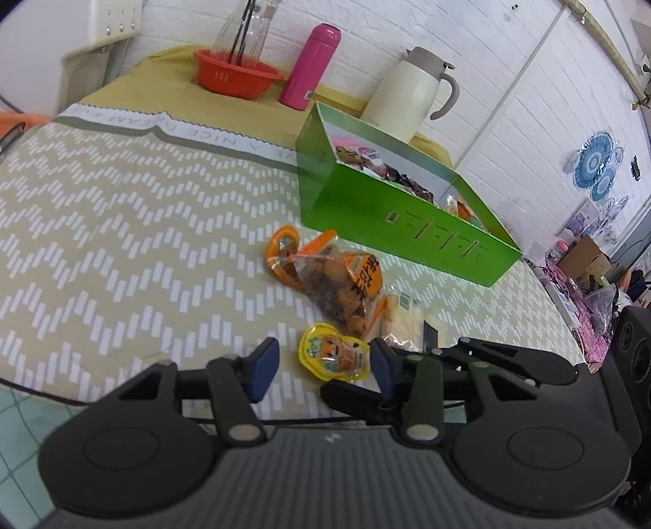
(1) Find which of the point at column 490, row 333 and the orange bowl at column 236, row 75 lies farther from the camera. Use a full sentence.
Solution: When the point at column 490, row 333 and the orange bowl at column 236, row 75 are compared by camera distance, the farther is the orange bowl at column 236, row 75.
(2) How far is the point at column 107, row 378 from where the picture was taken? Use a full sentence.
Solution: The camera's distance to the point at column 107, row 378 comes out to 107 millimeters.
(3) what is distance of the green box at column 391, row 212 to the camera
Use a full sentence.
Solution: The distance between the lens and the green box at column 391, row 212 is 266 millimeters.
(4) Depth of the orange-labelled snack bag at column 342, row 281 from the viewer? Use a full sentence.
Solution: In this image, the depth of the orange-labelled snack bag at column 342, row 281 is roughly 185 millimeters.
